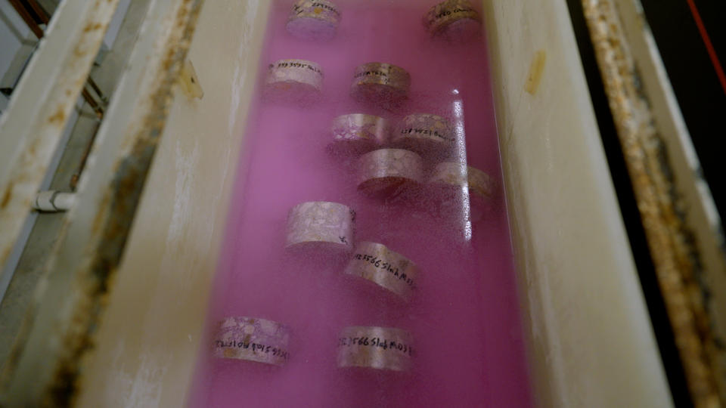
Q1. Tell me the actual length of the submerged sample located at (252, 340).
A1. approximately 9.8 centimeters

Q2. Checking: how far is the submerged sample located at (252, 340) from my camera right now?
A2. approximately 79.5 centimeters

